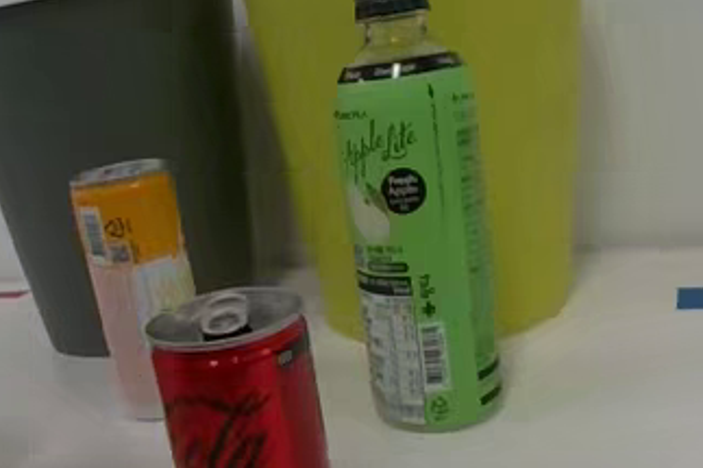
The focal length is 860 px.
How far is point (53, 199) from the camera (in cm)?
53.3
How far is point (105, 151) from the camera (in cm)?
51.5
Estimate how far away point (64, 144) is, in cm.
51.4
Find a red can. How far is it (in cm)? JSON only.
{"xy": [242, 405], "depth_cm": 26.0}
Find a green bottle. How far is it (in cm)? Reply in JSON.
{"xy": [408, 140], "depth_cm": 35.2}
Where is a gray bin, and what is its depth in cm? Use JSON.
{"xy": [35, 96], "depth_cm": 50.2}
